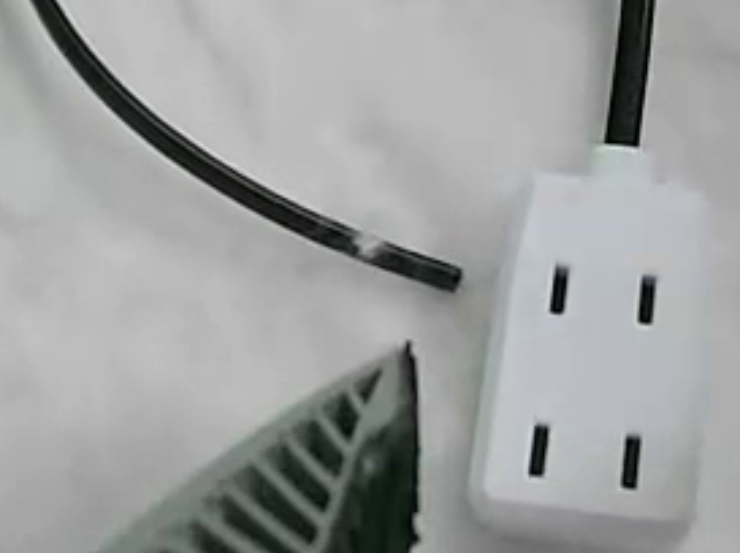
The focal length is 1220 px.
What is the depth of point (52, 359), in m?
0.19
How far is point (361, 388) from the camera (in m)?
0.12
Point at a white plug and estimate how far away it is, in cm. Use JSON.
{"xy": [592, 397], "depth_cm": 16.1}
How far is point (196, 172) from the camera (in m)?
0.19
